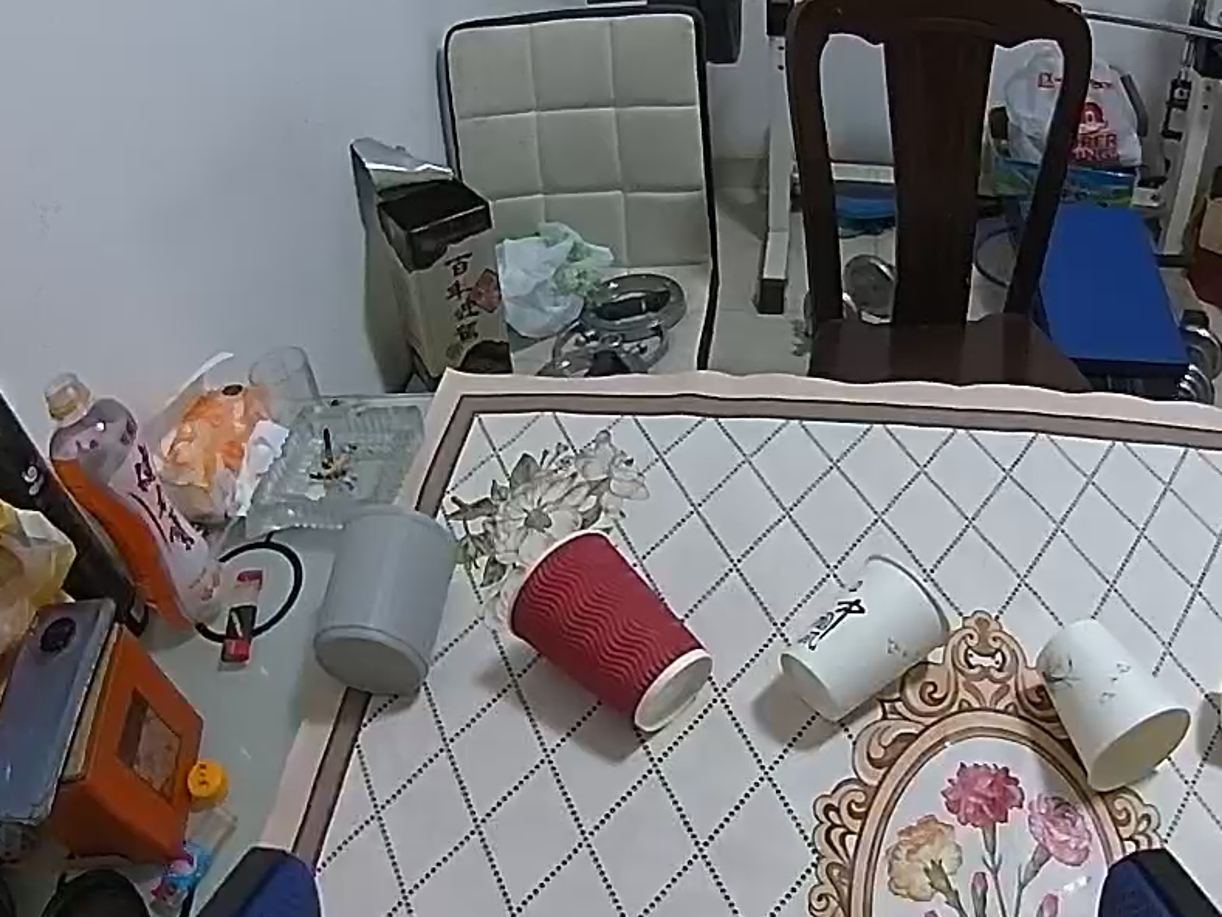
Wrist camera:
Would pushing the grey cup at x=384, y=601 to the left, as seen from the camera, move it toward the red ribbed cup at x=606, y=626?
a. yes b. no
b
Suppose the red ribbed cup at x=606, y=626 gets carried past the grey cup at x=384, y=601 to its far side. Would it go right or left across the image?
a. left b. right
a
